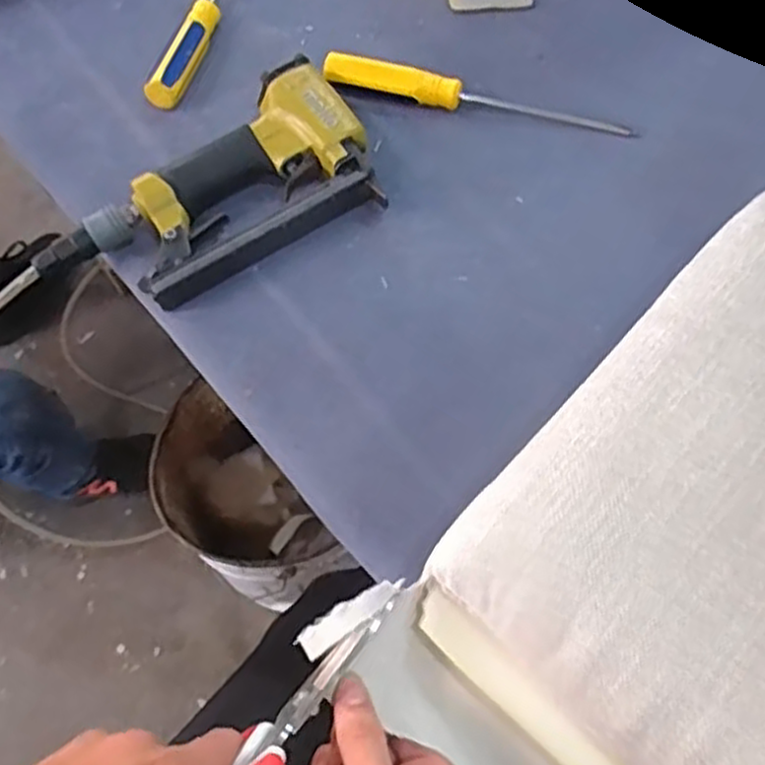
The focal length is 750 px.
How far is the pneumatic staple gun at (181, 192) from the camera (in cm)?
54.9
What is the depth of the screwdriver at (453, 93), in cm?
59.9
